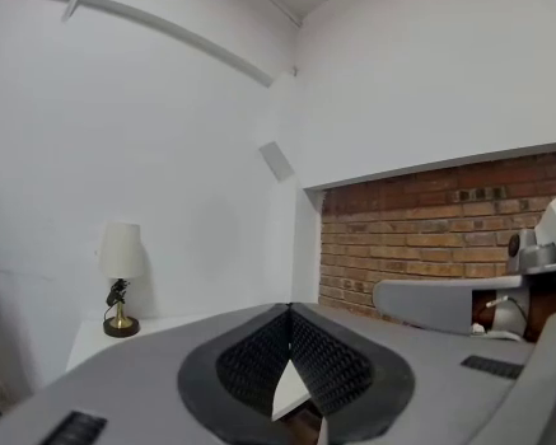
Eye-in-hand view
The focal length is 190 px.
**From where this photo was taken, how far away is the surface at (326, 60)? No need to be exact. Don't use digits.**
one thousand twelve millimetres

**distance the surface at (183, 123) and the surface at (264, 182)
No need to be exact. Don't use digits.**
five hundred thirty-eight millimetres

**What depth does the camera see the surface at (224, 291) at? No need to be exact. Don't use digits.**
nine hundred twenty-one millimetres

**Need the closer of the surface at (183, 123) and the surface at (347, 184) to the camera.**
the surface at (183, 123)

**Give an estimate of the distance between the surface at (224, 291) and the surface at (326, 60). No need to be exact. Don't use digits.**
one thousand five hundred fifty-eight millimetres

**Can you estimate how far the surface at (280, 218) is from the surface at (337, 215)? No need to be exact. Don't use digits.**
three hundred thirty-one millimetres

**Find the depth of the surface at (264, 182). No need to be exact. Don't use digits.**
one thousand one hundred twelve millimetres

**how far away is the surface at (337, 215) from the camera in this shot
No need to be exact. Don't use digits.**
one thousand sixty-four millimetres

